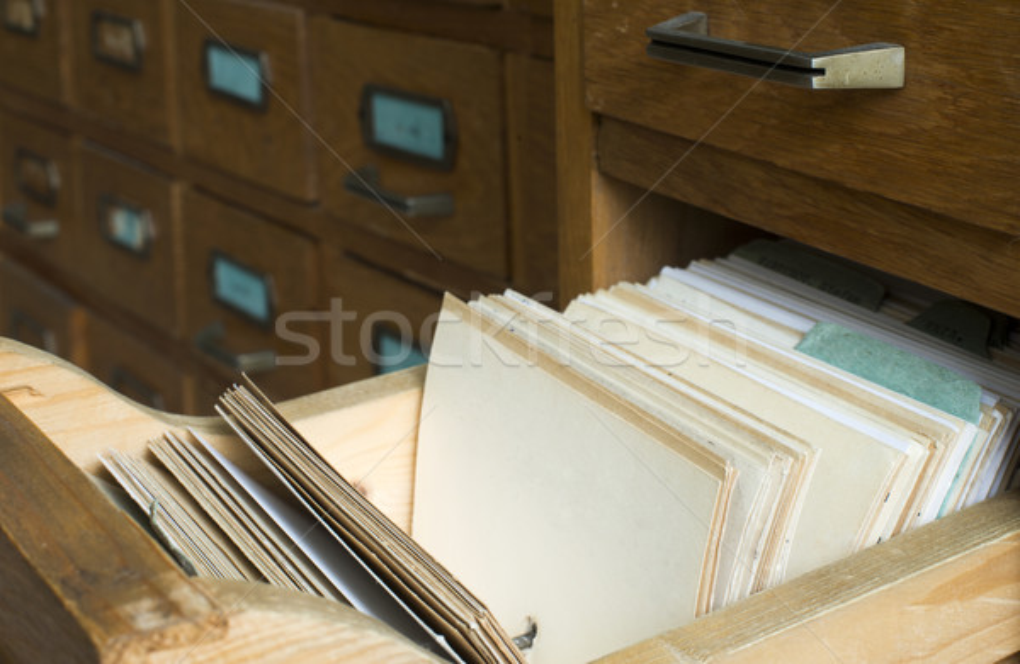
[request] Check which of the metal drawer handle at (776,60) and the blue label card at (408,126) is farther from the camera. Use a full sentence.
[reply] Depth comparison of the metal drawer handle at (776,60) and the blue label card at (408,126): the farther is the blue label card.
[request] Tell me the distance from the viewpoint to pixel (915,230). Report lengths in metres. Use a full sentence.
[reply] Pixel (915,230) lies at roughly 0.833 metres from the camera.
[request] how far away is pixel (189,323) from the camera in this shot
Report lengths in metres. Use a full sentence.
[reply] From the lens, pixel (189,323) is about 1.589 metres away.
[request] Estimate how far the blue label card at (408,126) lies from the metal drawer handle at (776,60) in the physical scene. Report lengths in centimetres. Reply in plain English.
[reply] Straight-line distance, the metal drawer handle at (776,60) to the blue label card at (408,126): 46.7 centimetres.
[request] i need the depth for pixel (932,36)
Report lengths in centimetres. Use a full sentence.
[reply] The camera is separated from pixel (932,36) by 80.4 centimetres.
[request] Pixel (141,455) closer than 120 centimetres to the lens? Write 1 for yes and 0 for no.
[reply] 1
